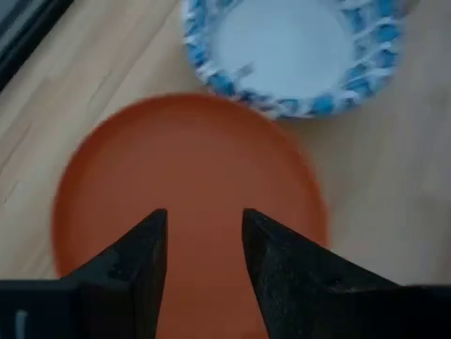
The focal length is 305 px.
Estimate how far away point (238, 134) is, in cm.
25.0
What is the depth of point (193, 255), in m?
0.238
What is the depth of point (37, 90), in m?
0.373
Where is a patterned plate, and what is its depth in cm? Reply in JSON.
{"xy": [292, 52], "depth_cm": 29.3}
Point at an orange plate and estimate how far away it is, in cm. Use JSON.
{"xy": [190, 189], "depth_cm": 25.4}
